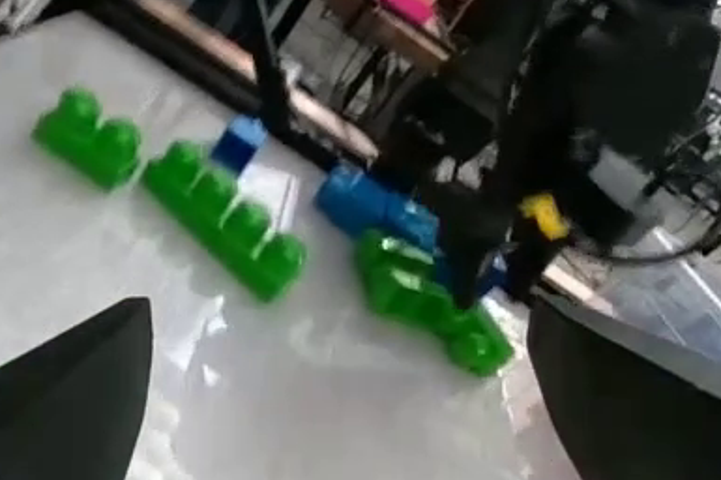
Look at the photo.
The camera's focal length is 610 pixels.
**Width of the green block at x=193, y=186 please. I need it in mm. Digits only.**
40

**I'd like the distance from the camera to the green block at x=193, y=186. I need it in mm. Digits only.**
414

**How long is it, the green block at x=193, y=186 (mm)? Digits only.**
123

